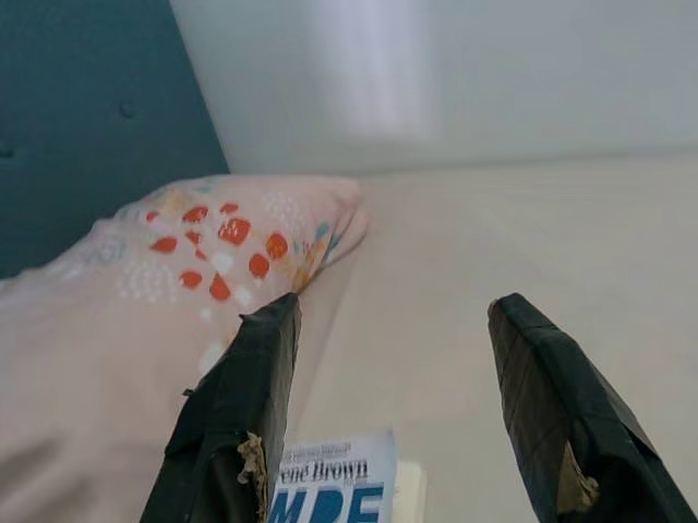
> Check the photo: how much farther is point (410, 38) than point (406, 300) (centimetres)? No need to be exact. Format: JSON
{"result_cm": 24}
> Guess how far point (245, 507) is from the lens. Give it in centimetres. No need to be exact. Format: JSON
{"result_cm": 7}
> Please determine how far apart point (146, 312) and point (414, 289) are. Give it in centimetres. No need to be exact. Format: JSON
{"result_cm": 29}
